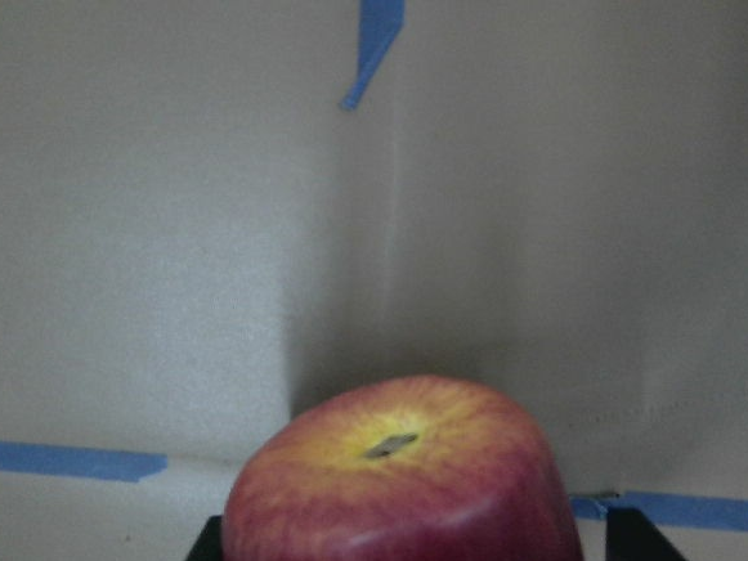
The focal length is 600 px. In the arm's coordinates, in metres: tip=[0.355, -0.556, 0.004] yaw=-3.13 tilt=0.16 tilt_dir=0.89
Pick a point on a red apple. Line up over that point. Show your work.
Red apple: pixel (408, 498)
Where the gripper would land: (421, 519)
Gap right in the picture ≈ -0.001 m
Gap up in the picture ≈ 0.038 m
Picture right, in the arm's axes = (cos(yaw), sin(yaw)) = (cos(-3.13), sin(-3.13)) = (-1.000, -0.012)
Picture up, in the arm's axes = (-sin(yaw), cos(yaw)) = (0.012, -1.000)
Move = gap right × picture right + gap up × picture up = -0.001 × (-1.000, -0.012) + 0.038 × (0.012, -1.000) = (0.001, -0.038) m
Target = tip + move = (0.355, -0.556) + (0.001, -0.038) = (0.356, -0.594) m
Length of the move = √(0.001² + (-0.038)²) = 0.038 m
Lined up already (within 0.02 m)? 0.038 ≥ 0.02, so no
